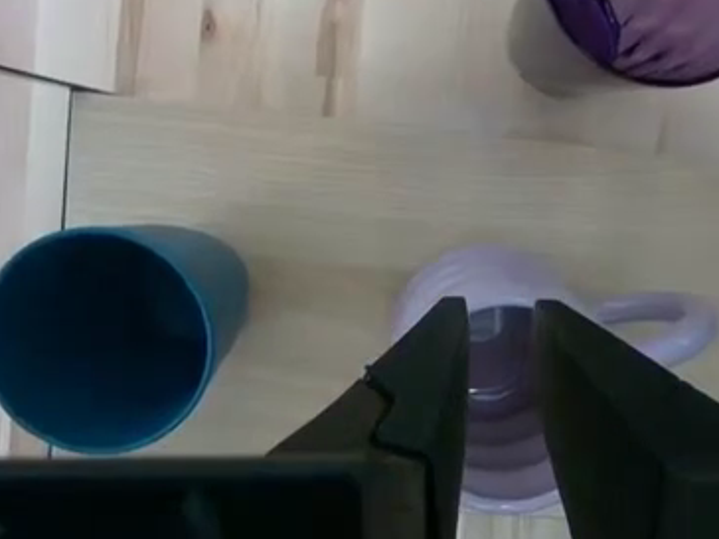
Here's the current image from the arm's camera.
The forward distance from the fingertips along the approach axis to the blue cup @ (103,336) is 5.7 inches.
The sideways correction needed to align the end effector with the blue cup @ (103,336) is 6.3 inches left.
